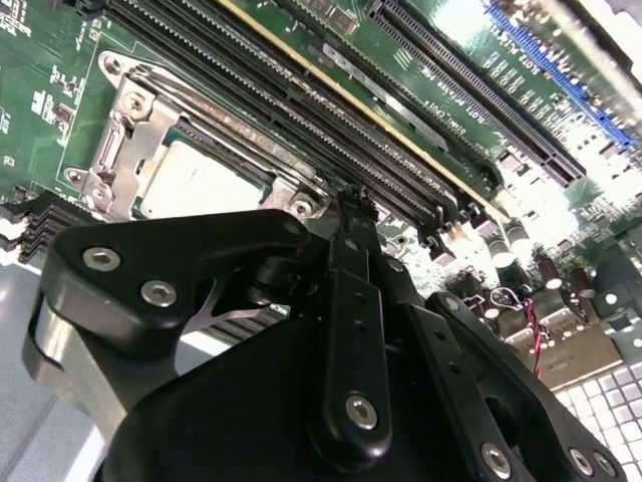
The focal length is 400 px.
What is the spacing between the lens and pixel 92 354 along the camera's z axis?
6.7 centimetres

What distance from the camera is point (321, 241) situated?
12.3 cm

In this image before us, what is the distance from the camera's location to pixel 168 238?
85 millimetres

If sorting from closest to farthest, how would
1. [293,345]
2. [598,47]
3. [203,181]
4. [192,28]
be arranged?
[598,47], [293,345], [192,28], [203,181]

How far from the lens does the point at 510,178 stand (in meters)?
0.14

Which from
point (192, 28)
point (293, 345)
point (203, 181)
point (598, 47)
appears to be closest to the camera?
point (598, 47)

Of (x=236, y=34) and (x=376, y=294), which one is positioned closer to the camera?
(x=376, y=294)

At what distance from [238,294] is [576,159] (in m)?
0.12

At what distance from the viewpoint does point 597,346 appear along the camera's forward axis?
16.1 centimetres

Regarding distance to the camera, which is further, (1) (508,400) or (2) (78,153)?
(2) (78,153)

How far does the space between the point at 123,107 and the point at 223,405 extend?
0.12 meters

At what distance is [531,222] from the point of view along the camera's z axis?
0.16 meters

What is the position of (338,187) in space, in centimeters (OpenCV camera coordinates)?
(0.7, -2.0, 15.5)

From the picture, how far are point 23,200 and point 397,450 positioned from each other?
0.616ft

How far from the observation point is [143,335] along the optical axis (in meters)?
0.07

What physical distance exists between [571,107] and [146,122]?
0.14 m

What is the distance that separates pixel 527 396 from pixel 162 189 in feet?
0.46

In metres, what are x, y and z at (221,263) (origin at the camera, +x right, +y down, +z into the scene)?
(-0.023, 0.006, 0.091)

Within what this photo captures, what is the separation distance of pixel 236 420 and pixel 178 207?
4.56 inches

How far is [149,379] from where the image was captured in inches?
2.66

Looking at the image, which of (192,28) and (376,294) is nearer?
(376,294)

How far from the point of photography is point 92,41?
12.9 centimetres

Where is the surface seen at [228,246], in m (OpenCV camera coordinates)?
(-0.021, 0.002, 0.092)
